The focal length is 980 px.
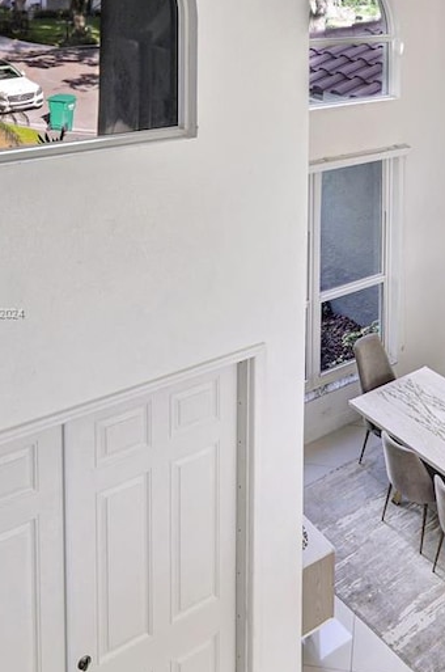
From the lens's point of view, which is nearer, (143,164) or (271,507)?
(143,164)

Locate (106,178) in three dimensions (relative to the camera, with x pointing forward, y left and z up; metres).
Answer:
(3.47, 0.41, 0.56)

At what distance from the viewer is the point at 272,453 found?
433cm

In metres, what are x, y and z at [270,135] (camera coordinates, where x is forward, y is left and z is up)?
(3.90, -0.19, 0.80)

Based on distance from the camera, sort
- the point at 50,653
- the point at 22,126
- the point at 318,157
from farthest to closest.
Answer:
the point at 318,157, the point at 50,653, the point at 22,126

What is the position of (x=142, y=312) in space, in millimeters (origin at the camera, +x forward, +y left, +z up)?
(3699, 302, 90)

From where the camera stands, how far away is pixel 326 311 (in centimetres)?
781

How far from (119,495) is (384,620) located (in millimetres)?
2560

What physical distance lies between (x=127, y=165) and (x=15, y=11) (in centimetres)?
64

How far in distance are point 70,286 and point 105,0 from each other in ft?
3.32

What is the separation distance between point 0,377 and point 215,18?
152 centimetres

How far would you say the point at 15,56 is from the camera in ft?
10.8

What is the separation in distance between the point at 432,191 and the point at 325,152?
1244mm

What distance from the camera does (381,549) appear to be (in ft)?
21.5

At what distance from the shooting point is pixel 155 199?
3.62 meters

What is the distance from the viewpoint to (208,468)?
4.26m

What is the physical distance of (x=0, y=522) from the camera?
3685 millimetres

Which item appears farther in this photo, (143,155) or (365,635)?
(365,635)

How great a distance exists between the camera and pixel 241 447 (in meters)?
4.33

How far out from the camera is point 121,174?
3.50 m

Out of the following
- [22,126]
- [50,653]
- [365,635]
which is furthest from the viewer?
[365,635]

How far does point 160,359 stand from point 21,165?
3.12ft

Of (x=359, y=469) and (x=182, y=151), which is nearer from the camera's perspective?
(x=182, y=151)
